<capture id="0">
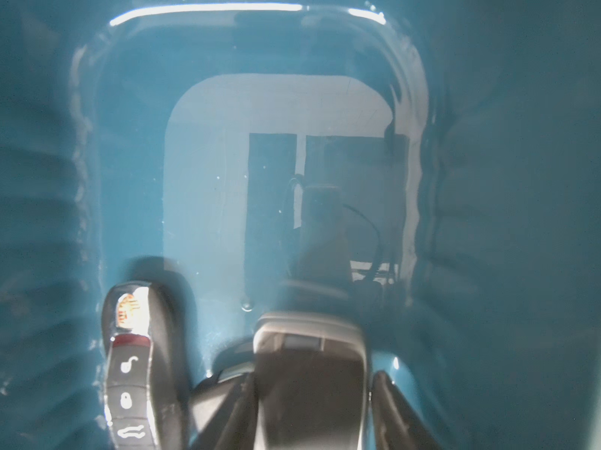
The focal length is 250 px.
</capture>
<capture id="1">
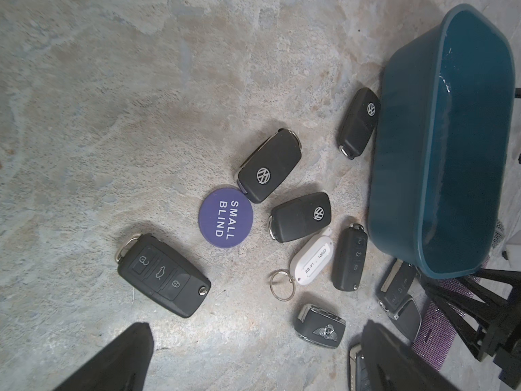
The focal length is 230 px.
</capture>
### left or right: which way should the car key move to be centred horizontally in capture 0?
Right

